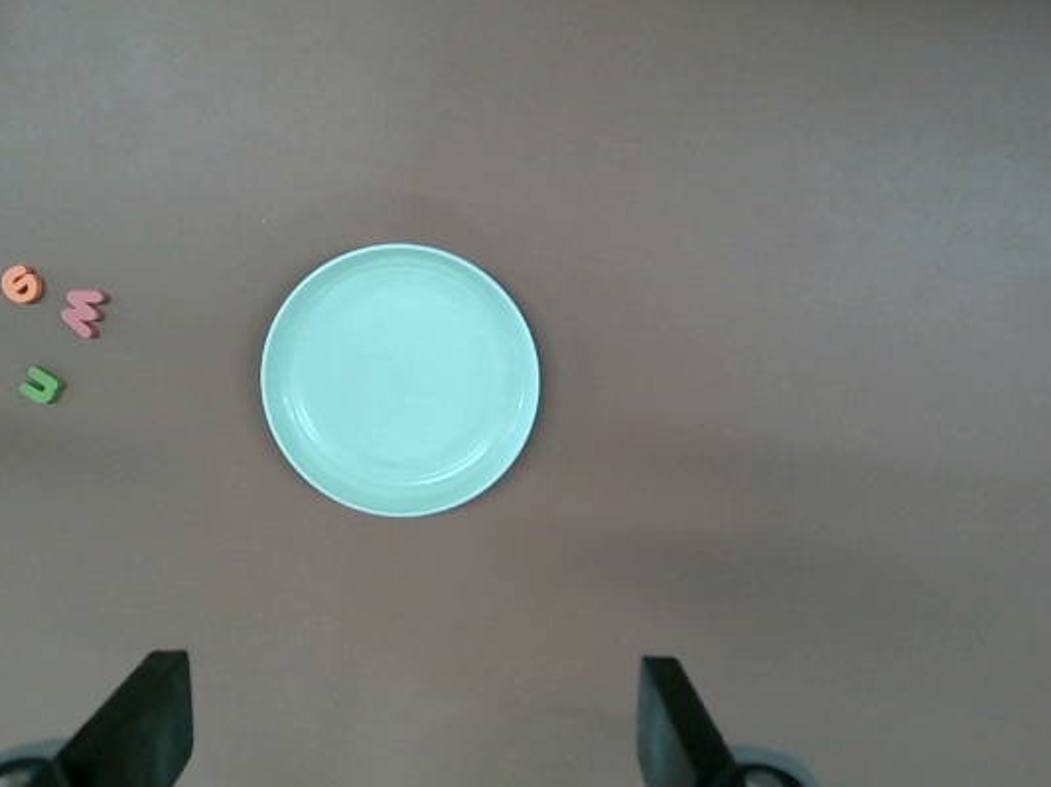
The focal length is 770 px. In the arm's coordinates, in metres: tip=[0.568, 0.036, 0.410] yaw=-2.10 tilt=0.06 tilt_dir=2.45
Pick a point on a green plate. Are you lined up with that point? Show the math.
Green plate: pixel (399, 361)
Spot straight below the gripper: (457, 380)
Error right in the image ~ -0.043 m
Error up in the image ~ 0.014 m
Image right, in the arm's axes = (cos(yaw), sin(yaw)) = (cos(-2.10), sin(-2.10)) = (-0.505, -0.863)
Image up, in the arm's axes = (-sin(yaw), cos(yaw)) = (0.863, -0.505)
Move = error right * image right + error up * image up = -0.043 * (-0.505, -0.863) + 0.014 * (0.863, -0.505) = (0.034, 0.030) m
New position = tip + move = (0.568, 0.036) + (0.034, 0.030) = (0.602, 0.066) m
Distance to move = sqrt(0.034**2 + 0.030**2) = 0.045 m
Lined up (within 0.02 m)? 0.045 >= 0.02, so no
